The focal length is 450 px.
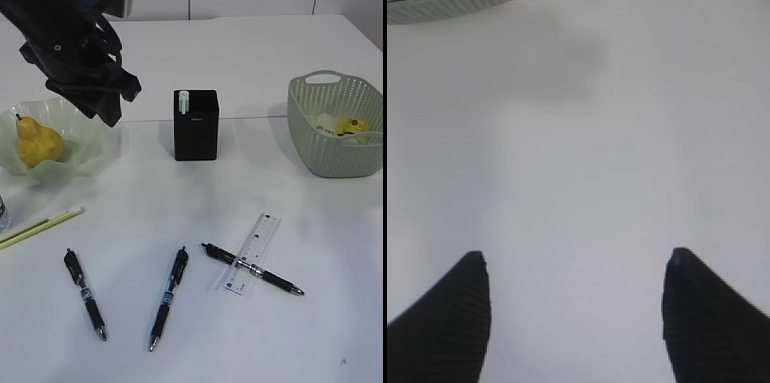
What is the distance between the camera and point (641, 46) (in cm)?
32.8

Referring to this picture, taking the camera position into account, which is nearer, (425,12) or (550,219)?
(425,12)

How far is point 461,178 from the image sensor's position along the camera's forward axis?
0.336 metres

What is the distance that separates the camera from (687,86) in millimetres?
331

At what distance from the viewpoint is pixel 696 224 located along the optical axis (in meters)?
0.340

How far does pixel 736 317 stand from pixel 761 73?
0.946 ft

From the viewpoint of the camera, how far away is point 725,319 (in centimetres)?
8.4

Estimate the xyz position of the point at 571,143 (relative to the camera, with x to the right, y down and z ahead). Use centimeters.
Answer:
(-0.5, -3.6, 33.4)

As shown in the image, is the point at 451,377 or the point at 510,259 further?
the point at 510,259

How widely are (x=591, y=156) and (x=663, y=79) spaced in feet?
0.255

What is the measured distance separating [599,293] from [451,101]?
182 millimetres

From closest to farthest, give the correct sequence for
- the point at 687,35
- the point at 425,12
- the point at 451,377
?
the point at 451,377 < the point at 425,12 < the point at 687,35

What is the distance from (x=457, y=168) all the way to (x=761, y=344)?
0.288 m

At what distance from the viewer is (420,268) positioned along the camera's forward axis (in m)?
0.341

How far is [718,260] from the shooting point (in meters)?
0.343

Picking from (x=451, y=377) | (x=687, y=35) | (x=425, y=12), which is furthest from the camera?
(x=687, y=35)

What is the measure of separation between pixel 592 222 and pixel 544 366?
11.5cm

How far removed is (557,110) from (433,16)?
0.343 ft

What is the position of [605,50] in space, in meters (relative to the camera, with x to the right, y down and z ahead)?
(0.020, -0.105, 0.328)

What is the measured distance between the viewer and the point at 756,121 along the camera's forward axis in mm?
333

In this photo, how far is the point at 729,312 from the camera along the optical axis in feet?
0.283

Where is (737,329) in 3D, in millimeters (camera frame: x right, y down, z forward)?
(28, 24, 81)

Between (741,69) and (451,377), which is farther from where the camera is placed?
(741,69)
